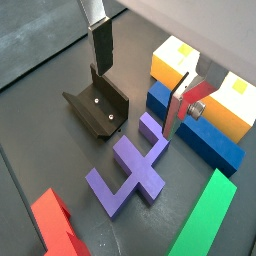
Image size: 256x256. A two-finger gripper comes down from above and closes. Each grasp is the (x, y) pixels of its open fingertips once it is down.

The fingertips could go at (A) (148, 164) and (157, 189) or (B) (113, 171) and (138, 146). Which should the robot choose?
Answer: B

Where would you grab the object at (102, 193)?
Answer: [[117, 176], [142, 151]]

